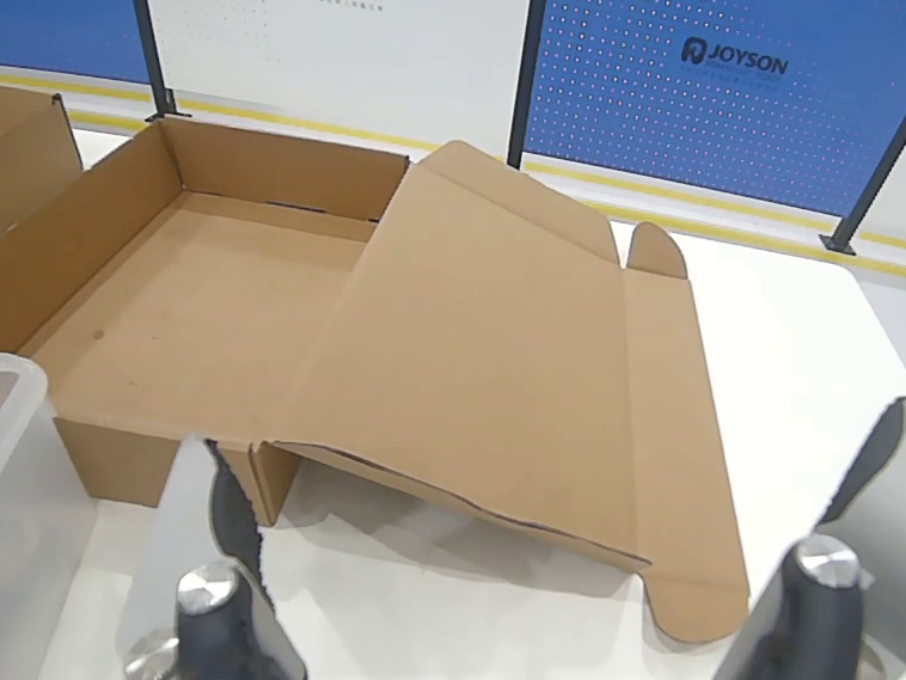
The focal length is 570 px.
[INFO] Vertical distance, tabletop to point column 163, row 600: 19.2cm
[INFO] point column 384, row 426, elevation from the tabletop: 6.2cm
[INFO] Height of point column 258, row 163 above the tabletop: 4.1cm
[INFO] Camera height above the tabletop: 28.0cm
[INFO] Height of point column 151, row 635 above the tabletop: 19.3cm
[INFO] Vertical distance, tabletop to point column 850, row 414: 0.0cm
